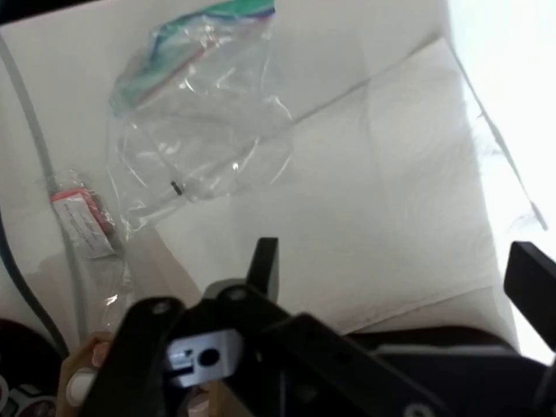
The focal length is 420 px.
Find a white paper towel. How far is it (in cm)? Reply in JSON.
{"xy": [392, 215], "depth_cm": 33.0}
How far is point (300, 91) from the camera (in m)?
0.306
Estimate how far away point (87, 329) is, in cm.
46.0
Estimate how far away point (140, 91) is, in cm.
32.7
